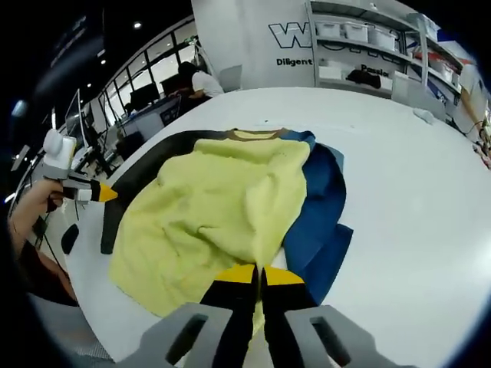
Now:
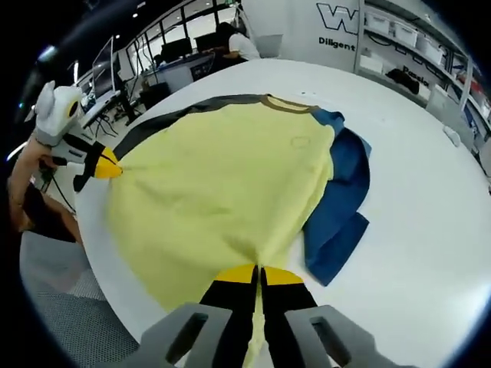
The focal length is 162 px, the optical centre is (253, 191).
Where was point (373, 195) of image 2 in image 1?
[352, 202]
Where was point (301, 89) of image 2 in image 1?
[265, 117]
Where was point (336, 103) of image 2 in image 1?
[303, 123]
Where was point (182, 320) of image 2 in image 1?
on the gripper
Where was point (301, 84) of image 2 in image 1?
[265, 111]
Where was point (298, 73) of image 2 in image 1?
[261, 100]
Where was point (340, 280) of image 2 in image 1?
[336, 295]
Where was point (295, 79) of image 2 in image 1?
[259, 107]
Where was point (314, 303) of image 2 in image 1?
on the gripper
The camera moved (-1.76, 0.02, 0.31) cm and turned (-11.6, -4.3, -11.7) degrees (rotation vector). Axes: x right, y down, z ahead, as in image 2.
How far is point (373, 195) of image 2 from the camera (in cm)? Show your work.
In image 1: (352, 202)
Lens distortion: too large to triangulate
Depth ≈ 17.5 cm
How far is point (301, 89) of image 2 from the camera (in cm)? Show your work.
In image 1: (265, 117)
Lens distortion: too large to triangulate
Depth ≈ 38.8 cm
